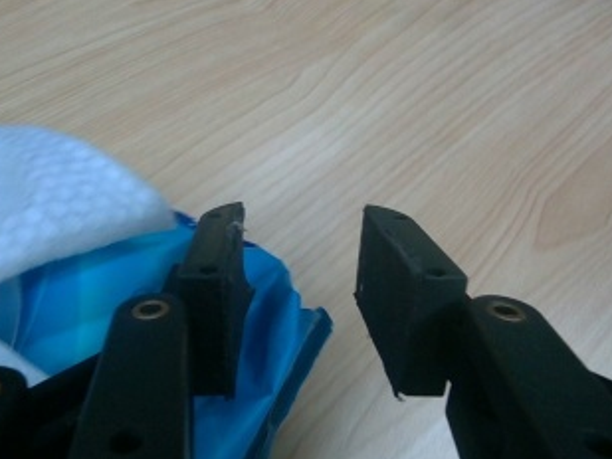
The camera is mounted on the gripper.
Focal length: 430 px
- Which would the camera see as farther away: the spot at pixel x=171, y=390 or the spot at pixel x=240, y=44? Return JSON.
- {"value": "spot at pixel x=240, y=44"}
- Which would the camera see as farther away: the spot at pixel x=307, y=248 or the spot at pixel x=575, y=394? Return JSON.
- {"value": "spot at pixel x=307, y=248"}
- Which would the camera see as farther away: the spot at pixel x=496, y=165 or the spot at pixel x=199, y=349? Return JSON.
- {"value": "spot at pixel x=496, y=165"}
- Estimate the real-world distance between the spot at pixel x=240, y=44 and the spot at pixel x=199, y=349. Answer in inches. Return JSON.
- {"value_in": 7.2}
- What's the depth of the spot at pixel x=103, y=10 in this frame? Answer in inches. Return JSON.
- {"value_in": 8.6}
- Now find how far the spot at pixel x=103, y=10 is from the spot at pixel x=171, y=390. Answer in inches. Return JSON.
- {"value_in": 9.2}
